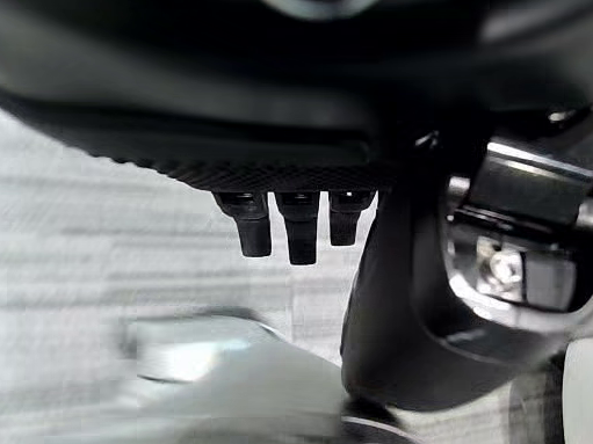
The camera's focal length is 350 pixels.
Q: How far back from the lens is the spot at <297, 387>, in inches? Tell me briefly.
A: Roughly 5.0 inches from the viewpoint.
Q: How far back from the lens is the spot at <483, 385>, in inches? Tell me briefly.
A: Roughly 2.9 inches from the viewpoint.
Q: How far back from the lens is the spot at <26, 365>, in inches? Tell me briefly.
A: Roughly 21.2 inches from the viewpoint.
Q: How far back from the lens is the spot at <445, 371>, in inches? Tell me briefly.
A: Roughly 2.9 inches from the viewpoint.
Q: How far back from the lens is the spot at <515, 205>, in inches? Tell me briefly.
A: Roughly 2.3 inches from the viewpoint.
